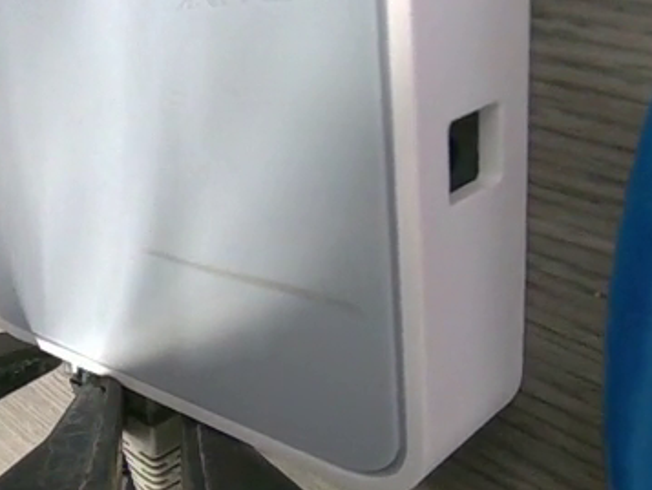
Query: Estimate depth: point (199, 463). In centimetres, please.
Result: About 9.8 cm.
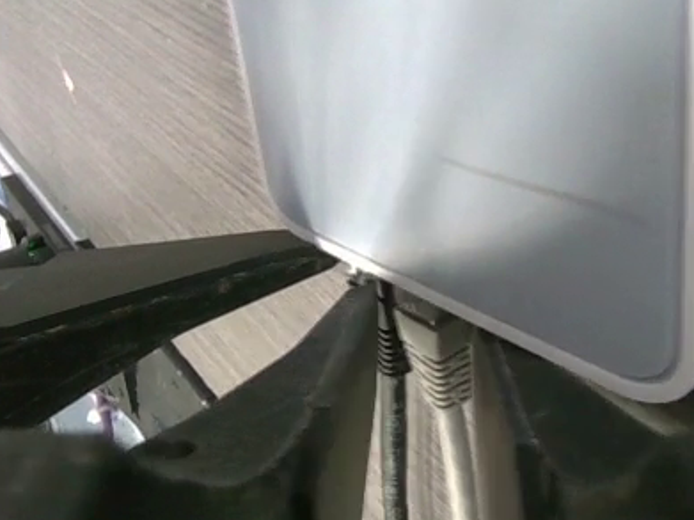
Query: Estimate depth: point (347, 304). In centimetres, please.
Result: About 13.7 cm.
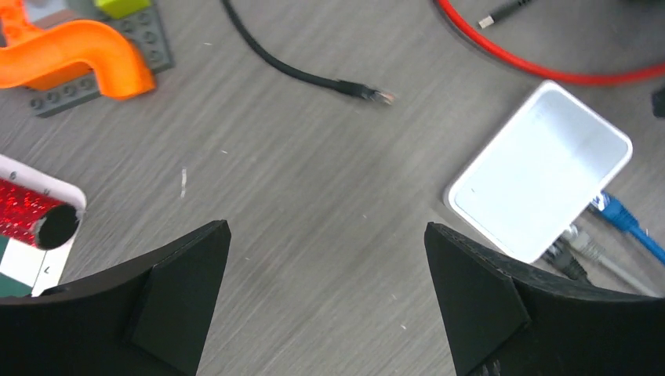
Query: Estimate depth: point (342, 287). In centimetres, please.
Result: About 25.3 cm.
